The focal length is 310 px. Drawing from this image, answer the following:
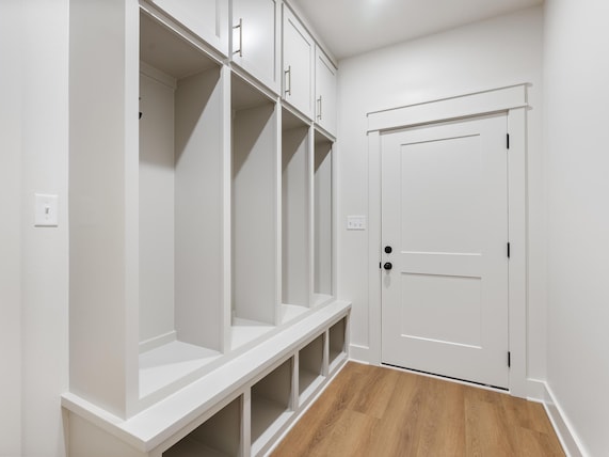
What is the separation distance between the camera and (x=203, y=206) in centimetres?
154

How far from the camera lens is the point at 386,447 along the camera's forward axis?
1671mm

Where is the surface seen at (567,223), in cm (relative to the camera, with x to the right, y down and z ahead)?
(142, -3, 175)

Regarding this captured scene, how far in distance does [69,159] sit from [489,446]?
2.45 meters

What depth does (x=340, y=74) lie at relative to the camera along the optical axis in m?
2.87

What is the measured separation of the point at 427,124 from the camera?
252cm

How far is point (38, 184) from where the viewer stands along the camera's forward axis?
1.15 m

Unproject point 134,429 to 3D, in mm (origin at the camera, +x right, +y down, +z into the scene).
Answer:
(-557, 659, 1003)

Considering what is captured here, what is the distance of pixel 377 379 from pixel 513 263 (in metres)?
1.31

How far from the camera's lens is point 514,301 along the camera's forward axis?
7.45ft

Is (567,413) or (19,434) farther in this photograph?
(567,413)

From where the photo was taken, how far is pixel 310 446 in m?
1.67

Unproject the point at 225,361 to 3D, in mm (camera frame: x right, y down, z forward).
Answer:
(-377, 632, 1473)

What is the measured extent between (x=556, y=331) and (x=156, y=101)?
266 centimetres

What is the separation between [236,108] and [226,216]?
0.94 metres

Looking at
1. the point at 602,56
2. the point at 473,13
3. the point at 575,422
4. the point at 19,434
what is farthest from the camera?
the point at 473,13

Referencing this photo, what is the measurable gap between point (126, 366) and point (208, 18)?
1457 mm

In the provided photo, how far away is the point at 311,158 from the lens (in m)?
2.40

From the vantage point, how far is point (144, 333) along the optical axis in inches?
60.5

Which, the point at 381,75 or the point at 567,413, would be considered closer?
the point at 567,413

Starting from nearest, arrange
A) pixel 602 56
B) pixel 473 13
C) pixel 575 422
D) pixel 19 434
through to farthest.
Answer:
1. pixel 19 434
2. pixel 602 56
3. pixel 575 422
4. pixel 473 13

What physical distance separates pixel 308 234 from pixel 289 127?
0.84 metres

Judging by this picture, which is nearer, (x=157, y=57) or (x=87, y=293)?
(x=87, y=293)
